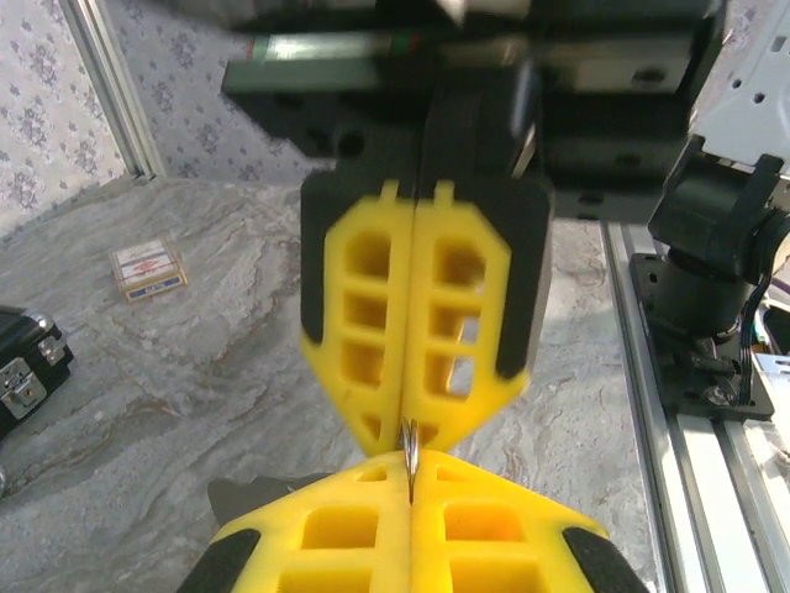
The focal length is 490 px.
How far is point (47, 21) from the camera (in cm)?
65.0
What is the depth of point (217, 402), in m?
0.367
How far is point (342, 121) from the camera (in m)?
0.110
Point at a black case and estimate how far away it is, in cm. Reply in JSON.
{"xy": [37, 355], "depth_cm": 35.8}
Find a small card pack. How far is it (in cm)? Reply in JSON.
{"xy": [146, 268], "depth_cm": 48.9}
